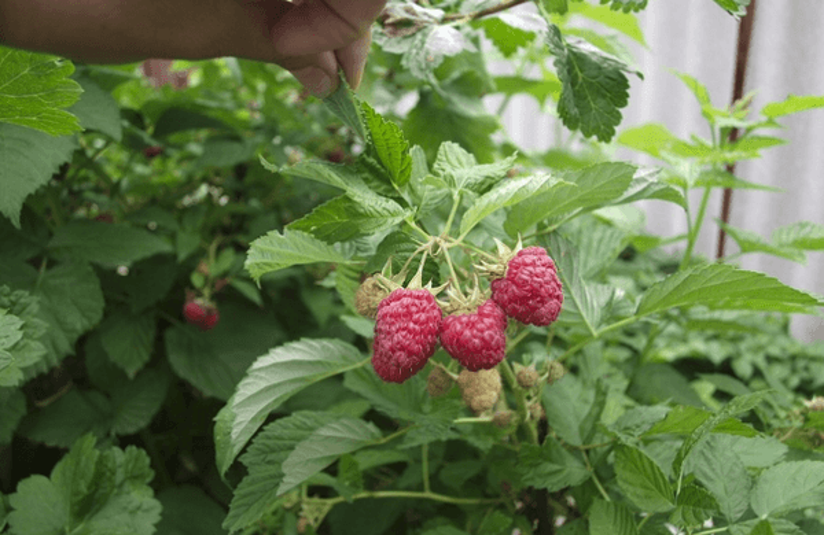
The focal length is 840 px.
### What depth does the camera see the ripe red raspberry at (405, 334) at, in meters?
Somewhere near 0.211 meters.

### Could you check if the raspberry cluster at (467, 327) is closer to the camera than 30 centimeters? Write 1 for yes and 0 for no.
1

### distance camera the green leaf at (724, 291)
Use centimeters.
24.0 centimeters.

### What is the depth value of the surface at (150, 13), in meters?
I'd estimate 0.240 meters.

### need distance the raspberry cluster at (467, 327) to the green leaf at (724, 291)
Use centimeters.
8.0 centimeters or so.

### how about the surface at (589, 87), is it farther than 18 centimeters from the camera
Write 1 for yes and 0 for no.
1

